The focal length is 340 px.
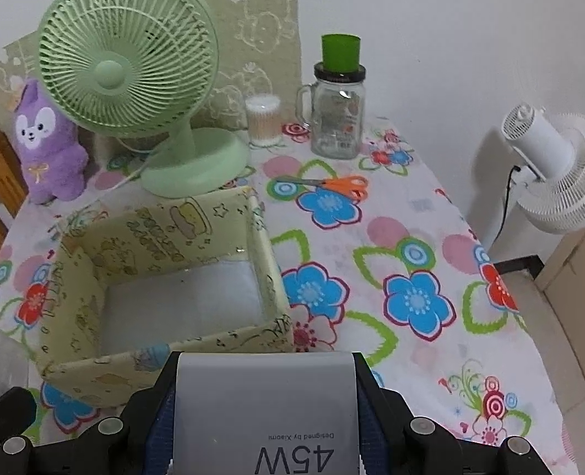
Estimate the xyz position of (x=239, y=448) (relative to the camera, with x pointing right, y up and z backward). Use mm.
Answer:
(-14, -60, -82)

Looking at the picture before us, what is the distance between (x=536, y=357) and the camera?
11.02 inches

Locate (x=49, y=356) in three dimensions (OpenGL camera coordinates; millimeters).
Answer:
(-184, -86, -198)

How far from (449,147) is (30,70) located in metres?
0.865

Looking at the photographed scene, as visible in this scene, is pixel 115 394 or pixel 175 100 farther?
pixel 175 100

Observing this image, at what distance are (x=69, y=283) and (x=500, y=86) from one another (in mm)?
853

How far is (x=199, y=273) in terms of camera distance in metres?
0.354

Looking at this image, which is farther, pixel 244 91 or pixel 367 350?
pixel 244 91

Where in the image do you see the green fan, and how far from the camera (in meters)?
(126, 74), 0.283 meters

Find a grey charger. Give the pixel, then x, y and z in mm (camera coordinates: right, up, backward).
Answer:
[264, 426], at (-7, -54, -86)

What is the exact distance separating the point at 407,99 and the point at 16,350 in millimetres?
699

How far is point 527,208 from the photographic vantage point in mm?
606

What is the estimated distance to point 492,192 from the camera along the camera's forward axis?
0.848 meters

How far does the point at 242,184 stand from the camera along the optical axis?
0.475m

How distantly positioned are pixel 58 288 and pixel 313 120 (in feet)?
1.307

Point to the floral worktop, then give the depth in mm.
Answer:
(424, 250), 382 mm

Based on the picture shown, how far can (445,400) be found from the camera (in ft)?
0.854

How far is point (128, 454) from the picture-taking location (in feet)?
0.201

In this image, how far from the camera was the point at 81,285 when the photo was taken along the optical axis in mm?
283

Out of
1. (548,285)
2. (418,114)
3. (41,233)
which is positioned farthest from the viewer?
(548,285)
